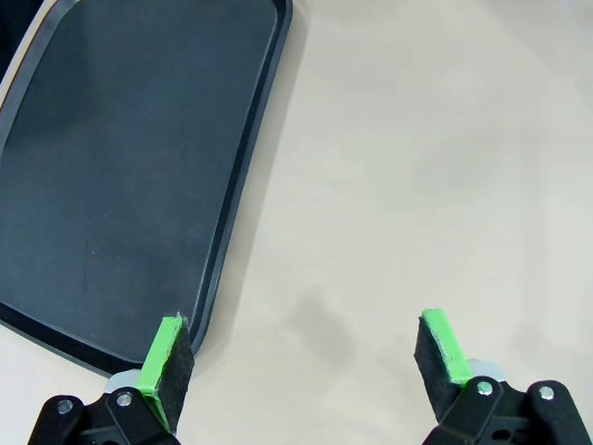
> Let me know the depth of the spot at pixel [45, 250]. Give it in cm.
Its depth is about 29 cm.
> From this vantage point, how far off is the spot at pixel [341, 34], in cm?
Looks like 30 cm.
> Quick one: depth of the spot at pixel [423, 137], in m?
It's roughly 0.27 m from the lens.
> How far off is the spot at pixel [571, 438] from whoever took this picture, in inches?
Estimated at 3 in.
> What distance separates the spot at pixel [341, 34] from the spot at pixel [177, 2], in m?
approx 0.15 m
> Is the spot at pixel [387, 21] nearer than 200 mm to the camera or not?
nope
